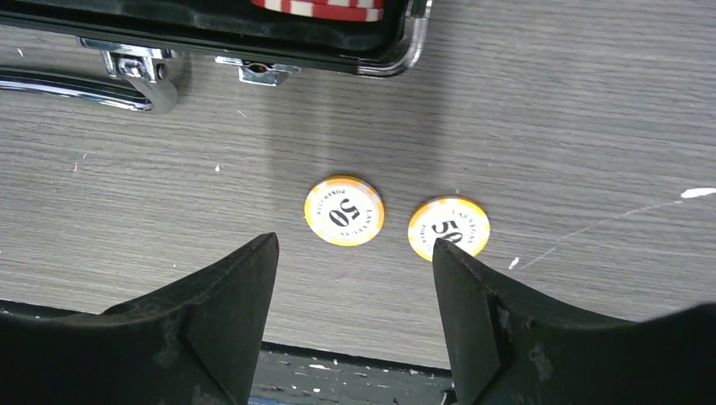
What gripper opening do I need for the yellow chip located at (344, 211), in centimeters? ~3.9 centimeters
